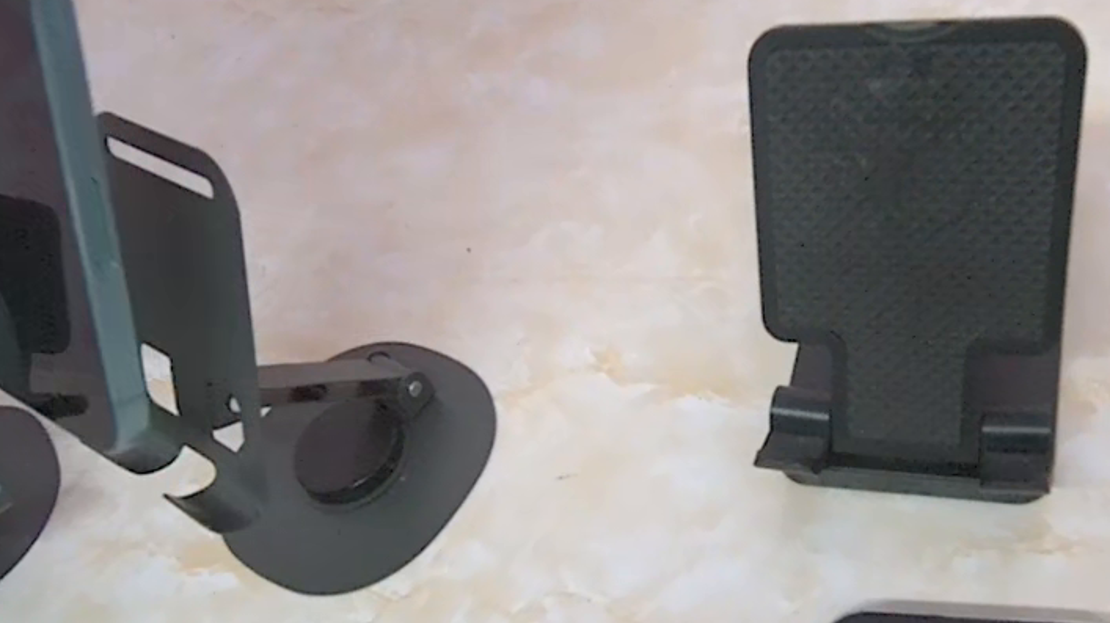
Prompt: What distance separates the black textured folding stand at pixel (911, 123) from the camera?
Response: Roughly 219 millimetres from the viewpoint.

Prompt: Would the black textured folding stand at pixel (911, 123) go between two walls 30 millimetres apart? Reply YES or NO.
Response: NO

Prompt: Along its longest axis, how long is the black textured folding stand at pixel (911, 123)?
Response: I'd guess 103 millimetres.

